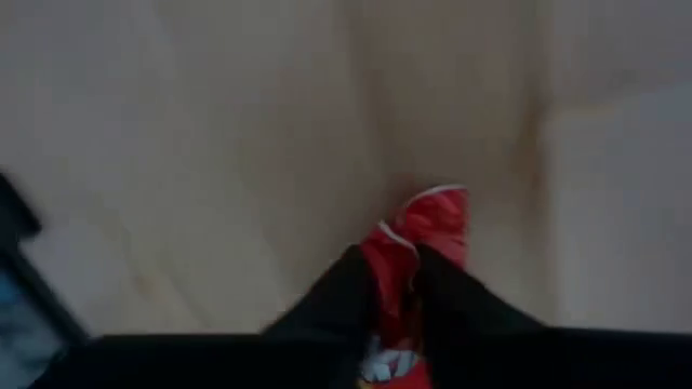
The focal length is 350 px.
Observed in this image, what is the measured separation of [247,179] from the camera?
0.110 metres

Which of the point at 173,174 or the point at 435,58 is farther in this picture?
the point at 173,174

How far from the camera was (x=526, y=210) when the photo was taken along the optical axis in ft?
0.331

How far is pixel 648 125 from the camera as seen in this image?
0.285 feet

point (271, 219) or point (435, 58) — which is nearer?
point (435, 58)

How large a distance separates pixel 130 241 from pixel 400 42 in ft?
0.378

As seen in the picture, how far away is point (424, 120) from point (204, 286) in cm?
10.0

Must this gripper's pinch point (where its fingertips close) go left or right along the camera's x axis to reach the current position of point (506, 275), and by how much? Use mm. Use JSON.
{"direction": "right", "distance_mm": 39}

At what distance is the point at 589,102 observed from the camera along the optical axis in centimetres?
8.6

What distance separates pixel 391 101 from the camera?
0.305 ft

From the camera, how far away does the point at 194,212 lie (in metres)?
0.118

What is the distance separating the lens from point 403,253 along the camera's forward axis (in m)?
0.091

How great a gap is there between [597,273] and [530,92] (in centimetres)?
6.1

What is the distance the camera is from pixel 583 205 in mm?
98

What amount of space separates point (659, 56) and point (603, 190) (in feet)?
0.112

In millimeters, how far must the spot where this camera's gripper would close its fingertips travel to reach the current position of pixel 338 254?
16

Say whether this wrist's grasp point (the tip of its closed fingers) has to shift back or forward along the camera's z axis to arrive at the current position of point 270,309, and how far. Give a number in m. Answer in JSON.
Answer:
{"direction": "forward", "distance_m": 0.023}

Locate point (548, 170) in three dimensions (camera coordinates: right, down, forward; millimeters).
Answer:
(54, -7, 95)

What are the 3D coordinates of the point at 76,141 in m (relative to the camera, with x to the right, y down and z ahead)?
(-0.088, -0.018, 0.112)

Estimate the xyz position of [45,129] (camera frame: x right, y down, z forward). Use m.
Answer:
(-0.097, -0.022, 0.112)

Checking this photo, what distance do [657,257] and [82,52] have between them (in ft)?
0.576

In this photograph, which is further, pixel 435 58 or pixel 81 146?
pixel 81 146

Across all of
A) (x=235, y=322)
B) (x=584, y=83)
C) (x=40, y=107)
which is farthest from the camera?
(x=235, y=322)

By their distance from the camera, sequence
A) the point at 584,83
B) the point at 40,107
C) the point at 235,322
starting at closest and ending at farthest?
the point at 584,83 → the point at 40,107 → the point at 235,322

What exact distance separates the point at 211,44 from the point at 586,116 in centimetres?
9.8

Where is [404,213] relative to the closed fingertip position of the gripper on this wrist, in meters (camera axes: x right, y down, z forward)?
(0.005, -0.014, -0.010)

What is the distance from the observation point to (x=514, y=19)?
8.1 cm
